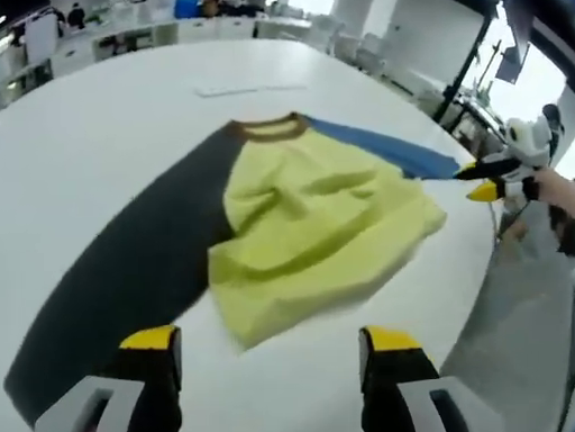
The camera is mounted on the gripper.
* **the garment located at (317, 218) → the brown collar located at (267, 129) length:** 0.19 m
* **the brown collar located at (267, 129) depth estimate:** 0.36 m
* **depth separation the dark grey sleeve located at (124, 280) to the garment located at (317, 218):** 0.07 m
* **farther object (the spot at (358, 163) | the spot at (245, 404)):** The spot at (358, 163)
